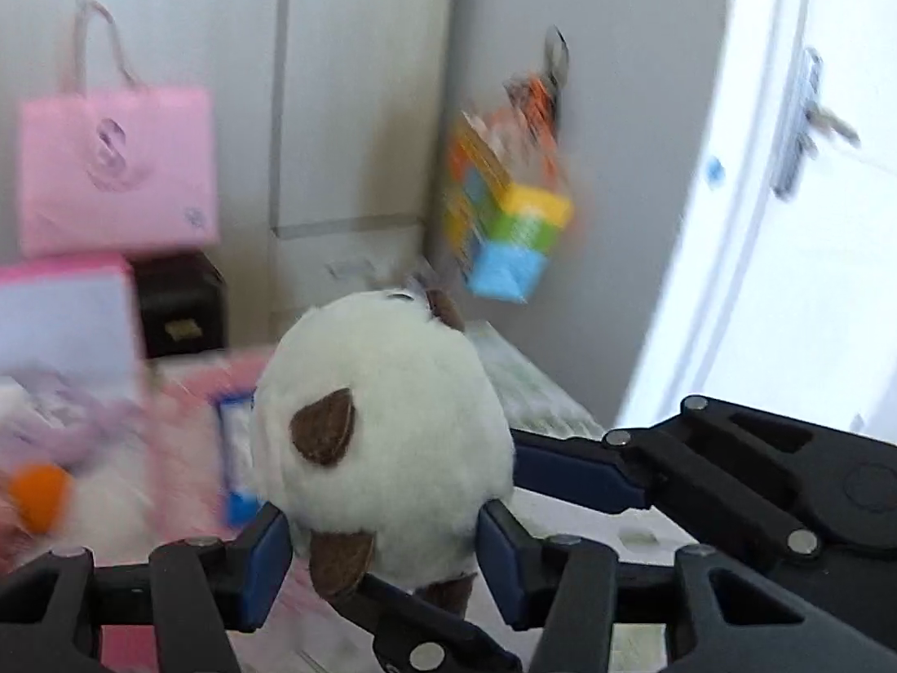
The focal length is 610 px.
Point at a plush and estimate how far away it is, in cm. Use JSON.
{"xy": [382, 438], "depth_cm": 13.5}
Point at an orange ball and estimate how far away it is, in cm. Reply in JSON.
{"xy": [41, 493], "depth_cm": 28.7}
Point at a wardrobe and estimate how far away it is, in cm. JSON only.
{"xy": [178, 31], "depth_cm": 85.6}
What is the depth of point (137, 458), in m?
0.374
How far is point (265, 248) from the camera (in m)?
1.154
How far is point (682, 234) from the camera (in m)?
0.695
